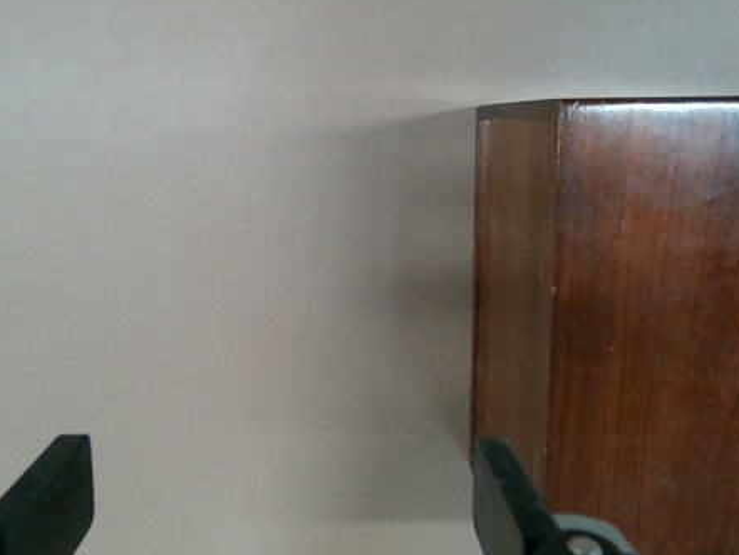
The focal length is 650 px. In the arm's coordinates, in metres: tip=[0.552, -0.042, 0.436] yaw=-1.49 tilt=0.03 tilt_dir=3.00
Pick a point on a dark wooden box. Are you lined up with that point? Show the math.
Dark wooden box: at (666, 240)
Where the gripper would land: (316, 236)
Gap right in the picture ≈ 0.215 m
Gap up in the picture ≈ 0.023 m
Picture right, in the arm's axes = (cos(yaw), sin(yaw)) = (cos(-1.49), sin(-1.49)) = (0.081, -0.997)
Picture up, in the arm's axes = (-sin(yaw), cos(yaw)) = (0.997, 0.081)
Move = gap right * picture right + gap up * picture up = 0.215 * (0.081, -0.997) + 0.023 * (0.997, 0.081) = (0.040, -0.212) m
New position = tip + move = (0.552, -0.042) + (0.040, -0.212) = (0.592, -0.254) m
Distance to move = sqrt(0.040^2 + (-0.212)^2) = 0.216 m
Lined up (within 0.02 m)? 0.216 >= 0.02, so no
